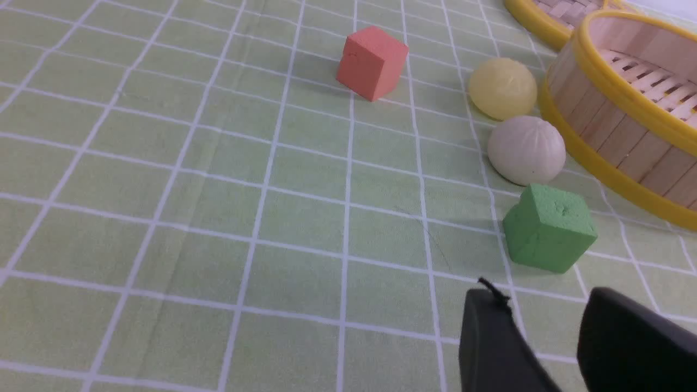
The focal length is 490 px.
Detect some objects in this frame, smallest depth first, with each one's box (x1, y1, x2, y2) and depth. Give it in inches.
green block: [503, 184, 597, 273]; 10.6 in
white ball: [488, 116, 566, 186]; 13.0 in
red block: [337, 26, 408, 101]; 13.6 in
round wooden basket: [539, 10, 697, 230]; 13.8 in
yellow ball: [468, 58, 537, 120]; 15.0 in

